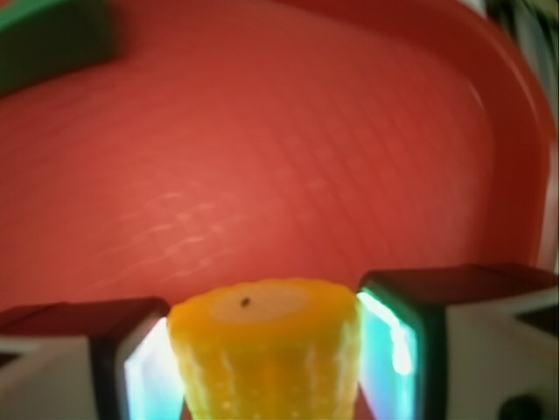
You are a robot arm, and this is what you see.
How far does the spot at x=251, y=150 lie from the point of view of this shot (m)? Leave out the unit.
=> 0.105
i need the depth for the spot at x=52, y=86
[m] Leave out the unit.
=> 0.107
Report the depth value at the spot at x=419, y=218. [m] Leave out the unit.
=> 0.102
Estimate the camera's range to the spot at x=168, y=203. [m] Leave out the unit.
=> 0.102
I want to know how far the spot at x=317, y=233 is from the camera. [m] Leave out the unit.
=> 0.101
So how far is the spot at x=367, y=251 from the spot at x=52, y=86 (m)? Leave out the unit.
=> 0.136
